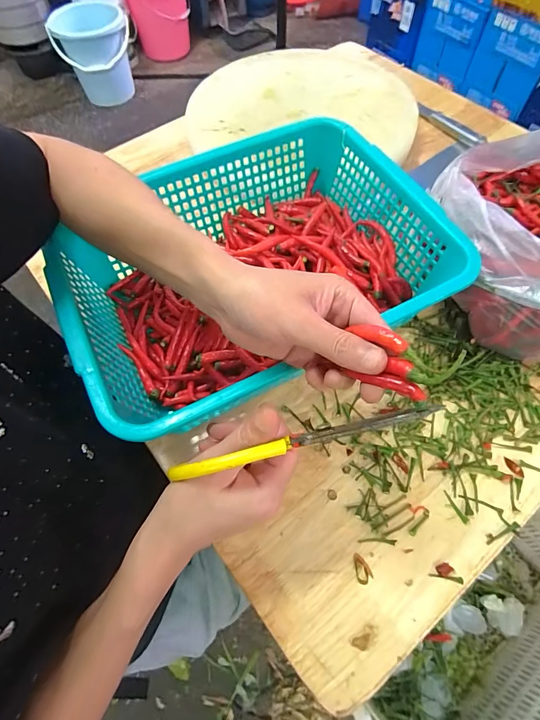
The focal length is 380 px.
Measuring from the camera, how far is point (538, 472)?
0.388 meters

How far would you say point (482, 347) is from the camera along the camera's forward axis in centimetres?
44.0

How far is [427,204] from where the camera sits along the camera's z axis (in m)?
0.405

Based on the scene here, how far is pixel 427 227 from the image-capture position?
0.410 meters

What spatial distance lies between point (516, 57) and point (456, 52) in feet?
0.692

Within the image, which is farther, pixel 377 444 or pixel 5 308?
pixel 377 444

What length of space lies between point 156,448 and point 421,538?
0.909ft

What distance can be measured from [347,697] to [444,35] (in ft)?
5.563

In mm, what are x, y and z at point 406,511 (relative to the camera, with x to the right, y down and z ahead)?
(133, 148, 374)

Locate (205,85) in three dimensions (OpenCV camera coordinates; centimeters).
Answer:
(-11.4, -49.0, 68.3)

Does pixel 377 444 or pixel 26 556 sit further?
pixel 377 444

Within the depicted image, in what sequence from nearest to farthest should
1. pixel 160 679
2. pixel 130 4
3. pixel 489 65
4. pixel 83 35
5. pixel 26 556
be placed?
pixel 26 556, pixel 160 679, pixel 489 65, pixel 83 35, pixel 130 4

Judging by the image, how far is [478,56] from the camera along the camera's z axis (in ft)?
3.910

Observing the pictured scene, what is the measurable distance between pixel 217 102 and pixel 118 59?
5.419ft

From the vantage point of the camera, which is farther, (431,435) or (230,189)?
(230,189)

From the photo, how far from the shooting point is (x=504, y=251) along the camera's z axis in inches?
14.73

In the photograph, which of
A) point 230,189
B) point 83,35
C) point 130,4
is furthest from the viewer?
point 130,4

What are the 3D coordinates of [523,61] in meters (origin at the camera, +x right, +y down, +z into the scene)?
(0.728, -0.858, 1.100)

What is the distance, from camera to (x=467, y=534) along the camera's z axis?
1.187 ft

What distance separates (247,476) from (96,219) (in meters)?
0.255

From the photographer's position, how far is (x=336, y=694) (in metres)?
0.312

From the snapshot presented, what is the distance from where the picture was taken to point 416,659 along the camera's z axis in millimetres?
775

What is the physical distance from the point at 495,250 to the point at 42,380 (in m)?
0.451
